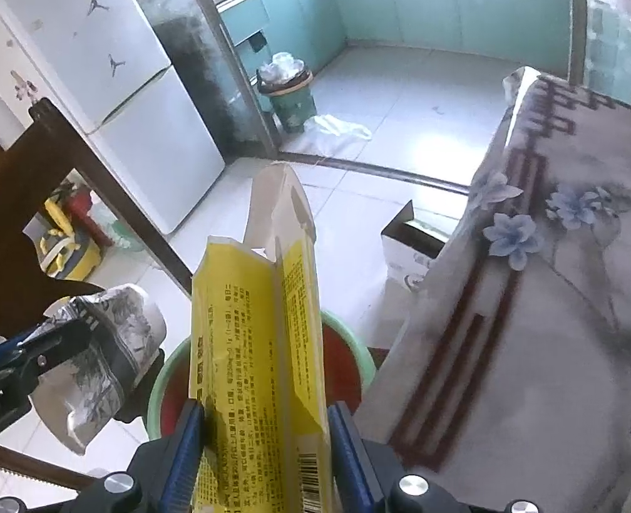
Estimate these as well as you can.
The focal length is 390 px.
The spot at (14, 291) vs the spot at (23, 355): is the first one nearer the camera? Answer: no
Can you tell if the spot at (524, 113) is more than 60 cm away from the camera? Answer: no
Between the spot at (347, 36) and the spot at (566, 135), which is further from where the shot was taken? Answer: the spot at (347, 36)
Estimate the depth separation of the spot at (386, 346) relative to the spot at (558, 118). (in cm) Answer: 66.0 cm
